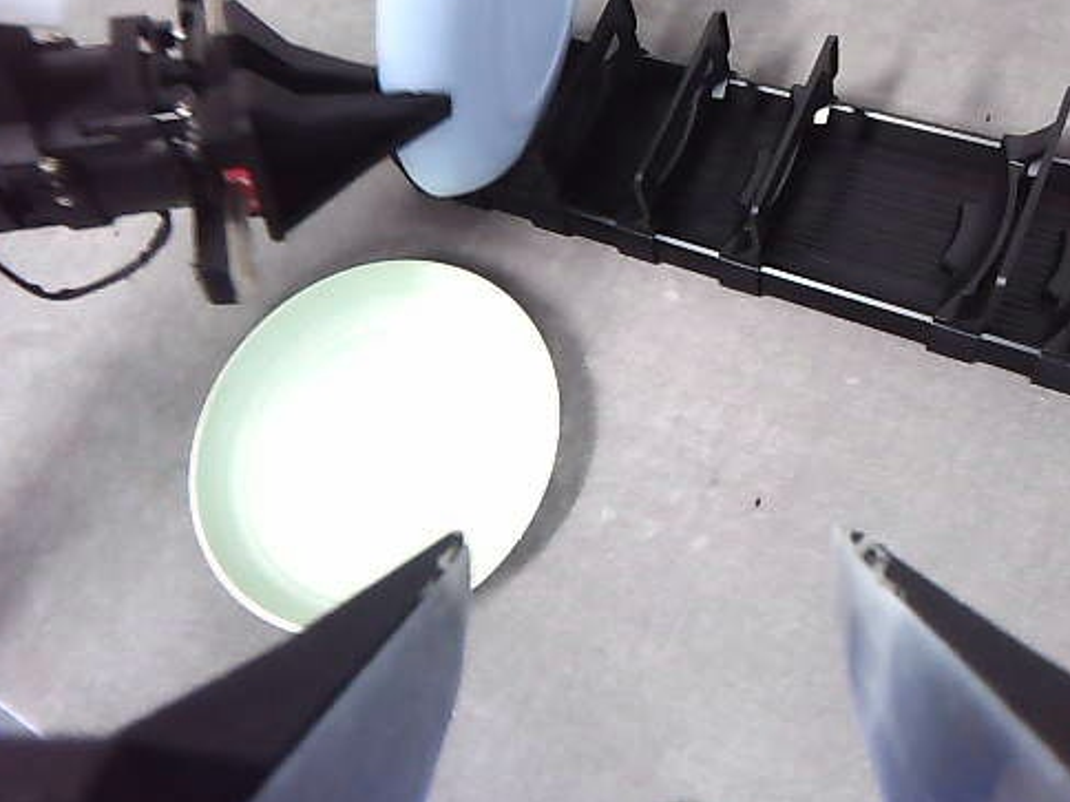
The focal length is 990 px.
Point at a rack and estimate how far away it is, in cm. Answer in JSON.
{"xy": [872, 215], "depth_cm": 52.0}
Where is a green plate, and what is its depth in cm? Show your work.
Pixel: (379, 425)
Endpoints: (189, 481), (559, 392)
Size in pixels = √((559 - 189)² + (481 - 392)²) = 381 px
Physical size ≈ 19.6 cm
Distance = focal length · physical size / size in pixels = 990 · 19.6 / 381 = 50.9 cm
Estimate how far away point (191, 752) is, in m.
0.068
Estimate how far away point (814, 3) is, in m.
0.584
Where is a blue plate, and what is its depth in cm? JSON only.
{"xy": [480, 3], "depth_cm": 40.2}
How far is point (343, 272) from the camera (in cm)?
57.8
